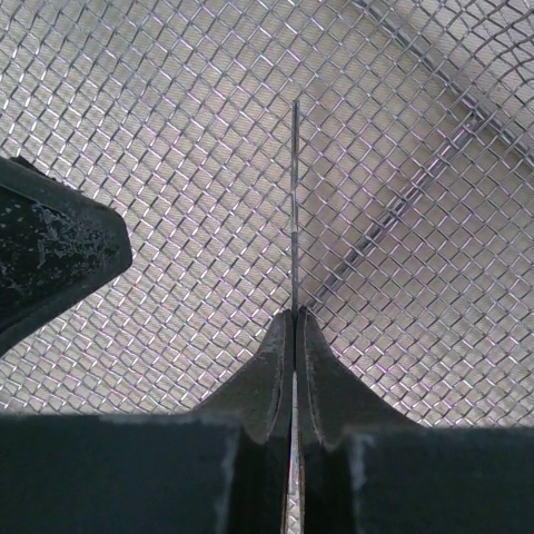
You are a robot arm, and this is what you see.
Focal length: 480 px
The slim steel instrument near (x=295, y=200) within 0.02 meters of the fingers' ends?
No
